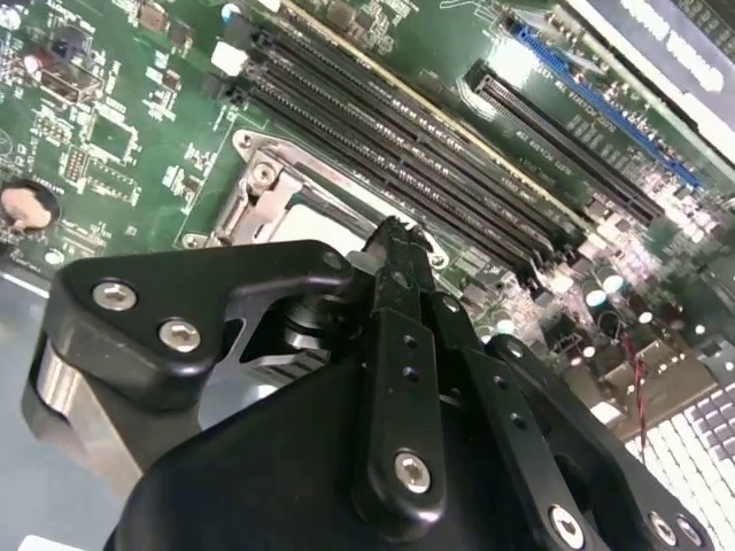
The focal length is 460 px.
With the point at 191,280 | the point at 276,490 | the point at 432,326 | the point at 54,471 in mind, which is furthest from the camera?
the point at 54,471

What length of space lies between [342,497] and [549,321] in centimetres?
18.0

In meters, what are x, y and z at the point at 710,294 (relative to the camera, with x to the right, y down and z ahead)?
(0.149, 0.009, 0.195)

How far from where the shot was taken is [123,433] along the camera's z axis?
6.4 centimetres

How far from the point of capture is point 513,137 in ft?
0.551

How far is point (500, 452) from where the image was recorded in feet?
0.243

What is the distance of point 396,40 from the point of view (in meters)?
0.152

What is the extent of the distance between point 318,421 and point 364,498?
0.051 feet

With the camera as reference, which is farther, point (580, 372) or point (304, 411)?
point (580, 372)

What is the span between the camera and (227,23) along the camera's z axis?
0.455 feet

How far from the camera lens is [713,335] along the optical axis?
192mm

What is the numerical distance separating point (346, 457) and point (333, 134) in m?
0.129

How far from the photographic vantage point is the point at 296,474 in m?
0.062

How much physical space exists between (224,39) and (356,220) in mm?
80

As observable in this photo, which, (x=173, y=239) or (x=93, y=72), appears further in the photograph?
(x=173, y=239)

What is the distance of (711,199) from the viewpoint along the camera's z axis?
0.177m

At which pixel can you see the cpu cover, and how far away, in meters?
(258, 195), 0.184 meters

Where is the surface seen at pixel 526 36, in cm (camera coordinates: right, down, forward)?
(5.1, -7.5, 14.3)
